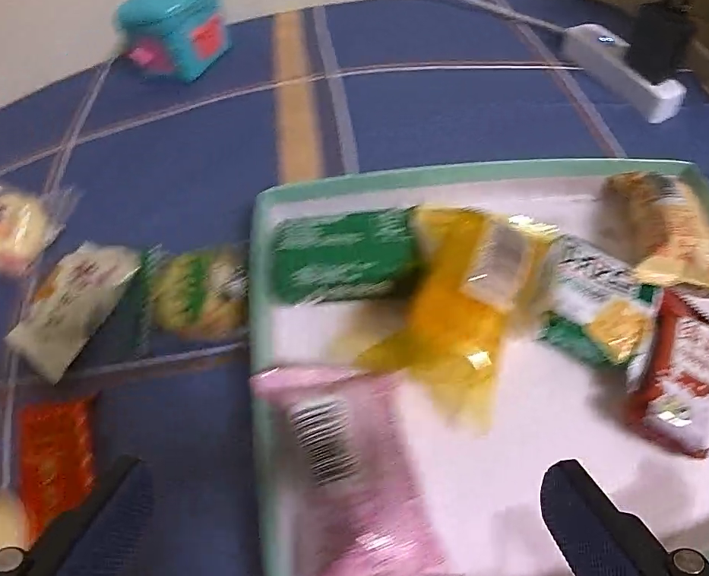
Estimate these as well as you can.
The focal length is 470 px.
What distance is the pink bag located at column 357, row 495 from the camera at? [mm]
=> Roughly 160mm
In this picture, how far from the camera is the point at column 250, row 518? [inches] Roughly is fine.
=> Roughly 8in
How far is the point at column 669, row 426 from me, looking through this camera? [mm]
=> Roughly 176mm
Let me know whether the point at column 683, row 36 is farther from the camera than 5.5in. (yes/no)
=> Yes
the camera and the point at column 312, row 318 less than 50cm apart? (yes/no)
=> Yes
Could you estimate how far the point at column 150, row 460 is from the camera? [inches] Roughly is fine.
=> Roughly 8in
